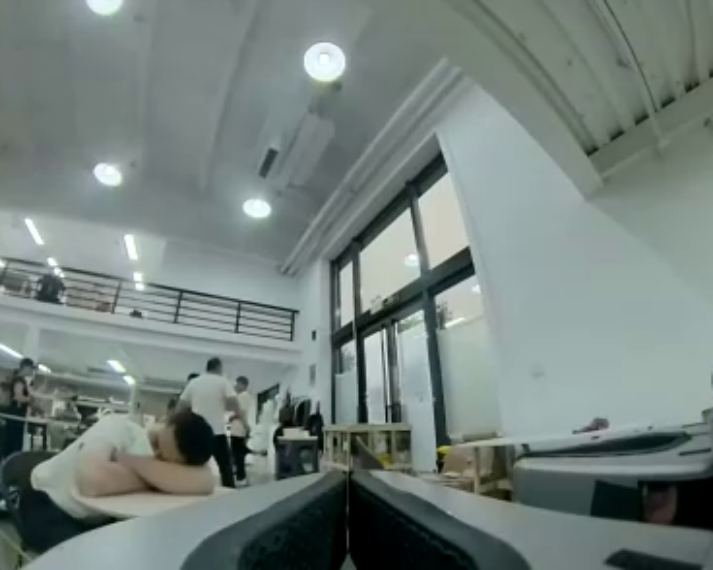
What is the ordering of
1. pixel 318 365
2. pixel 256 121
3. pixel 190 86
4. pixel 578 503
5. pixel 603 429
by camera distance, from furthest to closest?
pixel 318 365 → pixel 256 121 → pixel 190 86 → pixel 603 429 → pixel 578 503

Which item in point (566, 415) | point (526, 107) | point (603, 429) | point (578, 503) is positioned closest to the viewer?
point (578, 503)

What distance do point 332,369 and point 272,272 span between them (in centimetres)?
264.6

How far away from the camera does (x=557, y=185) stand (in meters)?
2.15

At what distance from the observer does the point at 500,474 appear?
5.375ft

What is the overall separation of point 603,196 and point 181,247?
260.29 inches

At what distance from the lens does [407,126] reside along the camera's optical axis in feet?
12.33

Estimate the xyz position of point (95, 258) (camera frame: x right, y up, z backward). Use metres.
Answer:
(-5.093, 0.686, -4.625)

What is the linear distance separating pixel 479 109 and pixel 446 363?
293.3 centimetres

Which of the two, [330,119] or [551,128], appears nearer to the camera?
[551,128]

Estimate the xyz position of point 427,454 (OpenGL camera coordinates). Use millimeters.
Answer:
(825, -1904, -2925)

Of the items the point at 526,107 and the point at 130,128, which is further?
the point at 130,128

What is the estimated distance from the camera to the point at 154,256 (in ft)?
17.25

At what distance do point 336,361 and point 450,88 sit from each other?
15.054 ft

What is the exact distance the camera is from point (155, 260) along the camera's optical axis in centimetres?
520.9

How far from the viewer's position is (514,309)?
2267 millimetres

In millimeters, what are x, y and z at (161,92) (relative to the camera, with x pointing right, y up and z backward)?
(-2810, 2966, -3534)

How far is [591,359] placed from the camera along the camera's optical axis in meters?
1.65

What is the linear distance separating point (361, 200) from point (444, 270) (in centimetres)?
210.0

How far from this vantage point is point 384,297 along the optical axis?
4381 millimetres

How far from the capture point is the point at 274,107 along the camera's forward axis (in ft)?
12.71

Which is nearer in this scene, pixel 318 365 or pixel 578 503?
pixel 578 503

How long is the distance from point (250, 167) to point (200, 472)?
5.28 meters
